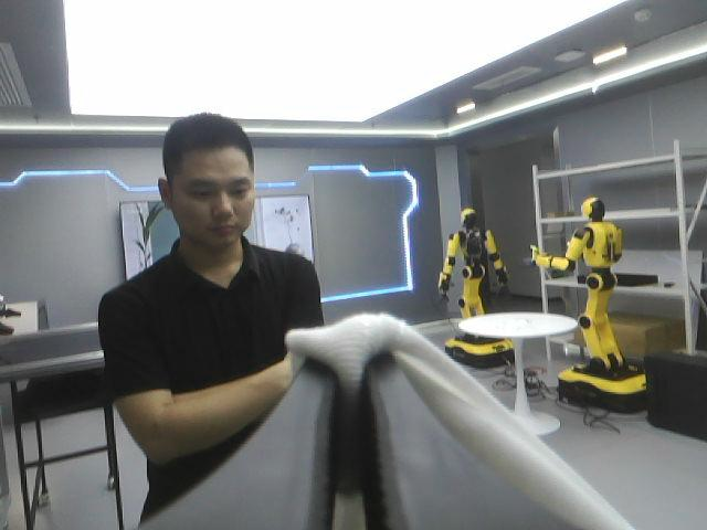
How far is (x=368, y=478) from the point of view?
0.097 meters

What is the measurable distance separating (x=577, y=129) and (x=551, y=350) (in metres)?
2.048

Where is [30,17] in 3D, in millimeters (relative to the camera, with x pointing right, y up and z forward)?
(-1587, 1104, 2751)

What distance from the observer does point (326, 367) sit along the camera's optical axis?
0.103m

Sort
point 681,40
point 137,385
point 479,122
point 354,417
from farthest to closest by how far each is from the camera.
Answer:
point 479,122 > point 681,40 > point 137,385 > point 354,417

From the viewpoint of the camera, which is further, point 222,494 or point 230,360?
point 230,360

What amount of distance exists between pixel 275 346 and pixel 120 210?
426.5 cm

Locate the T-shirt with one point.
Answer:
[365, 337]

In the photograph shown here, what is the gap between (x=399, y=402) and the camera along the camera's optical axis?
9.0 cm

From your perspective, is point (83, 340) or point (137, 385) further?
point (83, 340)

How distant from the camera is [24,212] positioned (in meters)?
4.635

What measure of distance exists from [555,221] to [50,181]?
4371 millimetres

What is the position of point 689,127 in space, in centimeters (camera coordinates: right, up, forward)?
(262.2, 85.2, 424.8)

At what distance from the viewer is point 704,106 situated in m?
4.155

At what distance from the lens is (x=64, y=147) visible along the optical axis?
15.780ft

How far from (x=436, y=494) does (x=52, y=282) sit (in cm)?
521.1

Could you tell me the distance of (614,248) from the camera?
12.197ft

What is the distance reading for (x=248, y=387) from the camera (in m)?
0.980
